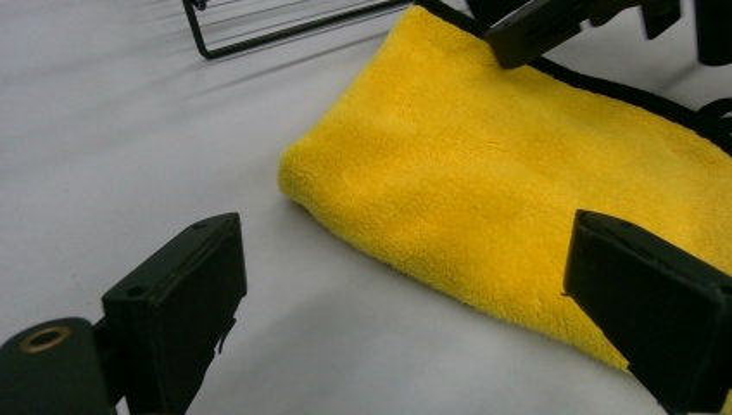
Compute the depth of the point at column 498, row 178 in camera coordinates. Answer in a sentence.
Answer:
In camera coordinates, the point at column 498, row 178 has a depth of 165mm.
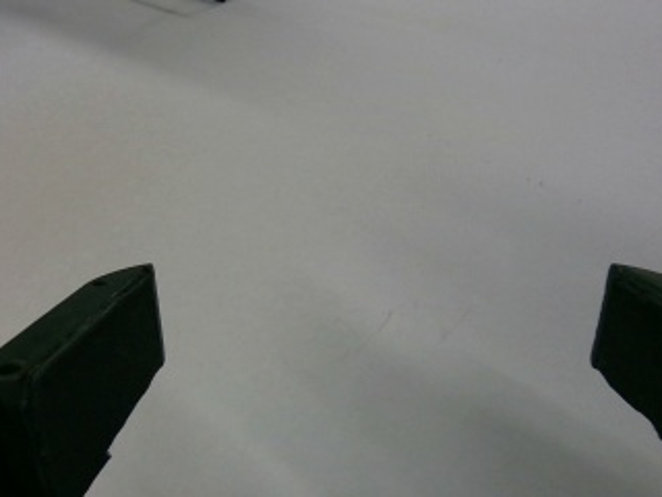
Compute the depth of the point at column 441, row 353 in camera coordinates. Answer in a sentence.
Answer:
In camera coordinates, the point at column 441, row 353 has a depth of 136mm.
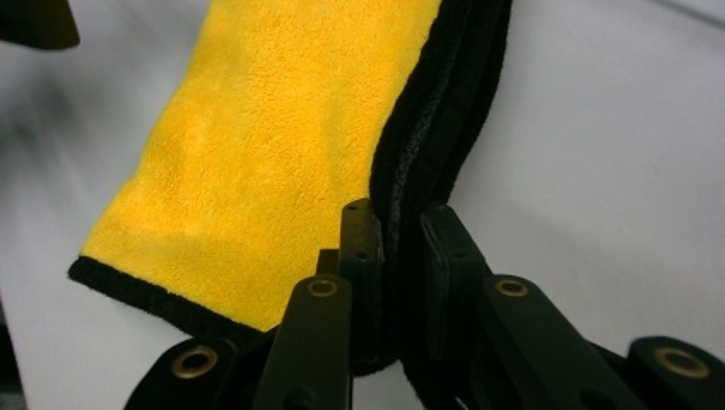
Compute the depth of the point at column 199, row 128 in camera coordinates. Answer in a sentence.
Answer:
In camera coordinates, the point at column 199, row 128 has a depth of 169mm.
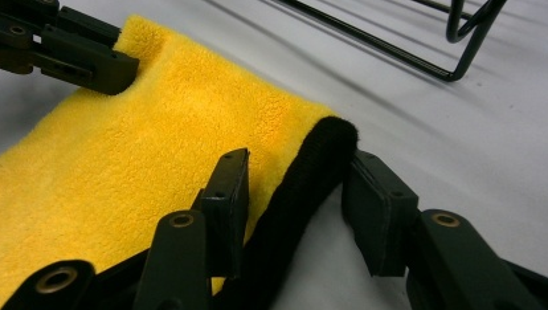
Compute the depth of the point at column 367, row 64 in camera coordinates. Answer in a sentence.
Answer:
In camera coordinates, the point at column 367, row 64 has a depth of 142mm.
